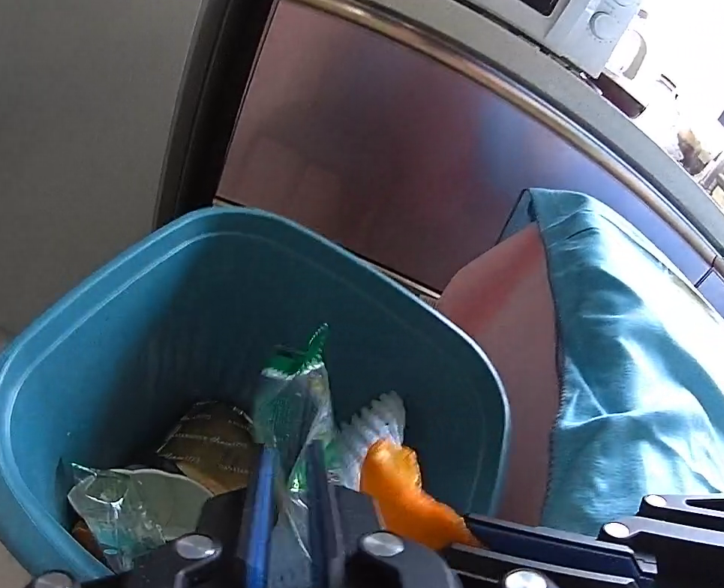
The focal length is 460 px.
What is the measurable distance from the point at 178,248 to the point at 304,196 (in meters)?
0.410

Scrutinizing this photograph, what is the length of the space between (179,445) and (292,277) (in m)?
0.132

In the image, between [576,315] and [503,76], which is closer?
[576,315]

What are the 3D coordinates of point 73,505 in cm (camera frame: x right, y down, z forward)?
(-14.4, 10.6, 18.3)

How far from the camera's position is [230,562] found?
7.1 centimetres

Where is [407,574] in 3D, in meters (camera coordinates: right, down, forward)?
(0.009, 0.047, 0.068)

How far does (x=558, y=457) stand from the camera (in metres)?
0.167

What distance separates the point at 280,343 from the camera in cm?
26.7

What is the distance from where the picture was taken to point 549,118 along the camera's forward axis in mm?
494

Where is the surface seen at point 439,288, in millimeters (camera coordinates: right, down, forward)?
(114, -9, 677)

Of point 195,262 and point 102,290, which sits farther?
point 195,262

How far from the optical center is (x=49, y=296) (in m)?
0.634

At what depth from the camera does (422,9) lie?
431 millimetres

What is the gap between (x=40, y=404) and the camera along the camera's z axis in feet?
0.475

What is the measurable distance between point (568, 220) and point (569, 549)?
0.304 m

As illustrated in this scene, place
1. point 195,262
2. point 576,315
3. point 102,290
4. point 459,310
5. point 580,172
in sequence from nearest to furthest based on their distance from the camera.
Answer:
point 102,290, point 195,262, point 576,315, point 459,310, point 580,172

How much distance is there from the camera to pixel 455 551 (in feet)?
0.321

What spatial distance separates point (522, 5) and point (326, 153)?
38.0 cm

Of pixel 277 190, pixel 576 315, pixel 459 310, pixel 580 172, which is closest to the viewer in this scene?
pixel 576 315

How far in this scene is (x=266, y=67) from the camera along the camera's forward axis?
490mm

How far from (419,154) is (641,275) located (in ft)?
1.067

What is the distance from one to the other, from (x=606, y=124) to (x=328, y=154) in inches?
13.91
